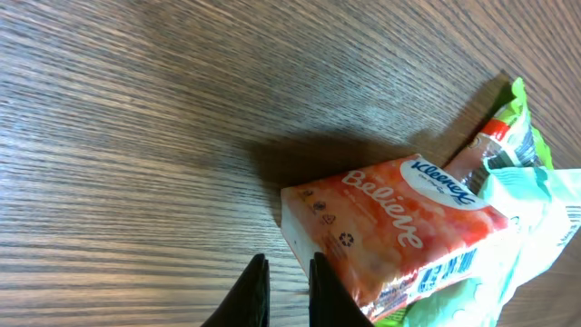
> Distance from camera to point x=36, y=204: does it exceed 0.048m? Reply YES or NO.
YES
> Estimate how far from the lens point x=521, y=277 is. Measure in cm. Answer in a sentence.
Along the camera's viewing axis, point x=521, y=277 is 15.5cm out.
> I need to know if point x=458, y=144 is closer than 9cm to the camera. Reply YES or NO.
NO
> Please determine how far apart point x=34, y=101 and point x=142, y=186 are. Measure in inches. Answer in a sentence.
From point x=34, y=101 to point x=142, y=186 it is 1.4in.
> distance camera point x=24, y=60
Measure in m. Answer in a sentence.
In camera coordinates, point x=24, y=60 has a depth of 0.070m.
